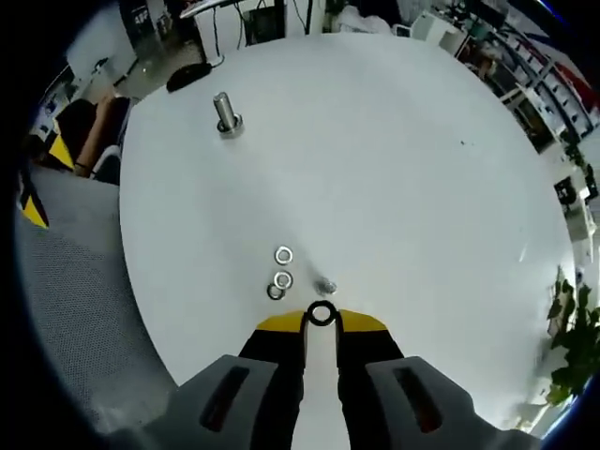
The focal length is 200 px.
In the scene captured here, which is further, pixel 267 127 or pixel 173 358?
pixel 267 127

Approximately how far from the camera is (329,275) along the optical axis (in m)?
0.198

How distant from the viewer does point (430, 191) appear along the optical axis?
0.770ft

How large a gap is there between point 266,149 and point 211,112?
5.50 inches

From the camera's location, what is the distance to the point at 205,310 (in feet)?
0.581

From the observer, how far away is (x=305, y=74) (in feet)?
0.949

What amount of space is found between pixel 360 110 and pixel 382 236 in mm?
200

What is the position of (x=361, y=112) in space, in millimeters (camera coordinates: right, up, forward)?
(74, 176, 266)

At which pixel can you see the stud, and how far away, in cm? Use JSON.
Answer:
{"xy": [325, 285], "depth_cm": 19.4}

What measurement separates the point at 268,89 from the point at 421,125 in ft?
0.875

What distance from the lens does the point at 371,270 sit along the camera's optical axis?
20.1 cm

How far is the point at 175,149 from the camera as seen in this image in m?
0.230

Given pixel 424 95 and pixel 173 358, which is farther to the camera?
pixel 424 95

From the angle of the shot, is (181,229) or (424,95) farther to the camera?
(424,95)

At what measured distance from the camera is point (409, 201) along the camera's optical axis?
227 millimetres

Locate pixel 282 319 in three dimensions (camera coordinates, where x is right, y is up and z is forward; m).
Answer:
(-0.016, -0.049, 0.095)

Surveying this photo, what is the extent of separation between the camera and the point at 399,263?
20.5 centimetres

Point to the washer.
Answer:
(322,314)
